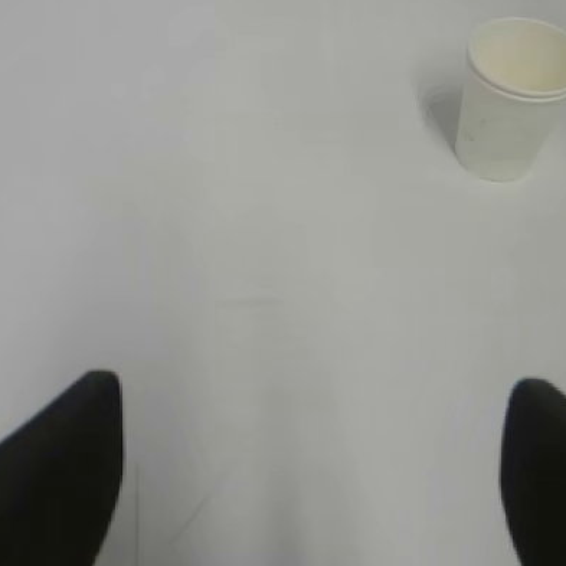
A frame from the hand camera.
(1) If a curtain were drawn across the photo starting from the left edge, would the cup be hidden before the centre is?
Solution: No.
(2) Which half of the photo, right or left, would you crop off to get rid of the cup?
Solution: Right.
